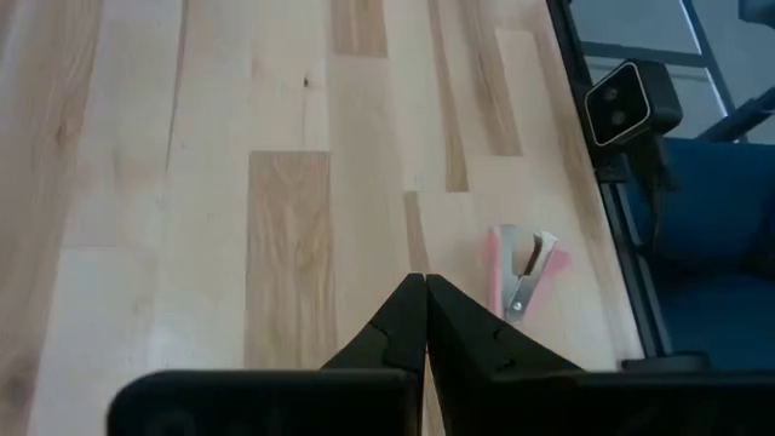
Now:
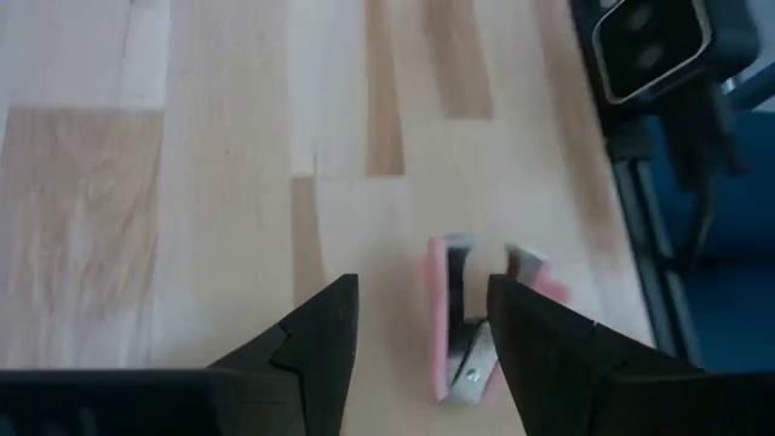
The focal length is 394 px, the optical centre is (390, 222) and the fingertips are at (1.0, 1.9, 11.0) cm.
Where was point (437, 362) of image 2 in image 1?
[496, 298]
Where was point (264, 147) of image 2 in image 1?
[386, 174]
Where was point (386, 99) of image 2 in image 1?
[456, 144]
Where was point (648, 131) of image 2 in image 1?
[622, 163]
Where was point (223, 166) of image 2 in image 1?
[365, 186]
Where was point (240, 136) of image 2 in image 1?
[372, 167]
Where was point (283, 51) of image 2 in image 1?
[393, 114]
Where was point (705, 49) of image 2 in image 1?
[649, 116]
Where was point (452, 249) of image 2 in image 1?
[504, 232]
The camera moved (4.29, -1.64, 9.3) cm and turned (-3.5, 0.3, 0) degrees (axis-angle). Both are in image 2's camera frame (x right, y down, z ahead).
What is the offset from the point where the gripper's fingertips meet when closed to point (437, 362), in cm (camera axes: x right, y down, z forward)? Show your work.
Same point in image 1: (496, 298)
Lens distortion: small
Without the rotation = (496, 298) rotated by (3.5, -0.3, 0) degrees = (493, 273)
Disparity in y = 273 − 362 = -89 px
Pixels from centre = 273 − 222 = 51 px
Depth = (focal length × move down − pixels from centre × move ahead) / disparity = (394 × (-1.64) − 51 × 9.3) / (-89) = (-646.16 − 474.3) / (-89) = -1120.46 / (-89) = 12.6 cm
Right of the camera = (x − centre x) × depth / focal length = (437 − 390) × 12.6 / 394 = 1.5 cm
Down from the camera = (y − centre y) × depth / focal length = (362 − 222) × 12.6 / 394 = 4.5 cm
Offset = (right, down, depth) − fingertips = (1.5, 4.5, 12.6) − (1.0, 1.9, 11.0) = (0.5, 2.6, 1.6) cm
Between the fingers? no
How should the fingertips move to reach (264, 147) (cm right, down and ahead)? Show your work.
Same point in image 1: (386, 174)
Lens distortion: small
Without the rotation = (386, 174) rotated by (3.5, -0.3, 0) degrees = (384, 149)
Disparity in x = 384 − 264 = 120 px
Pixels from centre = 384 − 390 = -6 px
Depth = (focal length × move right − pixels from centre × move ahead) / disparity = (394 × 4.29 − (-6) × 9.3) / 120 = (1690.26 − (-55.8)) / 120 = 1746.06 / 120 = 14.6 cm
Right of the camera = (x − centre x) × depth / focal length = (264 − 390) × 14.6 / 394 = -4.7 cm
Down from the camera = (y − centre y) × depth / focal length = (147 − 222) × 14.6 / 394 = -2.8 cm
Offset = (right, down, depth) − fingertips = (-4.7, -2.8, 14.6) − (1.0, 1.9, 11.0) = (-5.7, -4.7, 3.6) cm
Between the fingers? no
